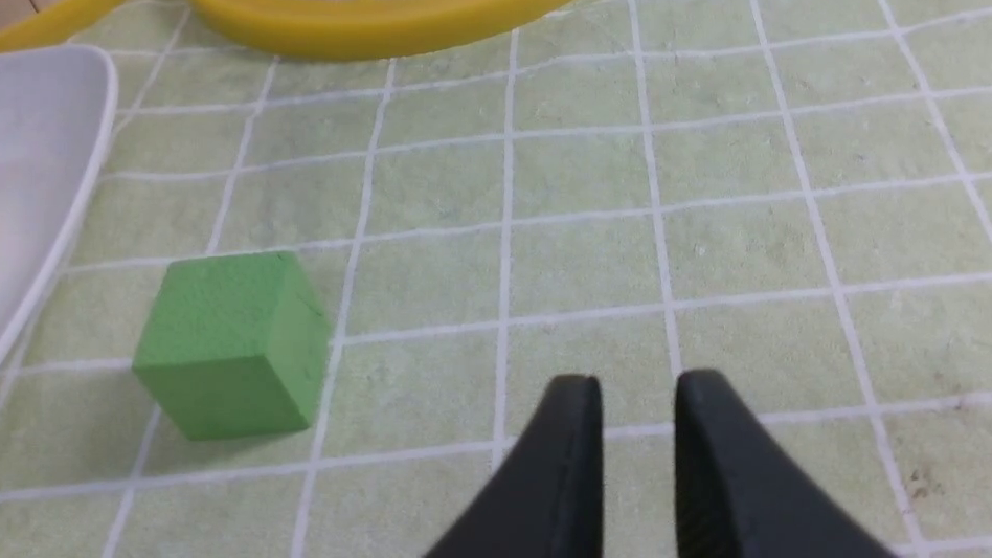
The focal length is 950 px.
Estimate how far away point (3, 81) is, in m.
0.362
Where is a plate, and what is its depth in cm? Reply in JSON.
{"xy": [10, 111], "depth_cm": 36.0}
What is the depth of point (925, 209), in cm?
29.2
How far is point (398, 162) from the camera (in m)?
0.333
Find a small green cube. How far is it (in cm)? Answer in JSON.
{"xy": [233, 344], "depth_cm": 23.6}
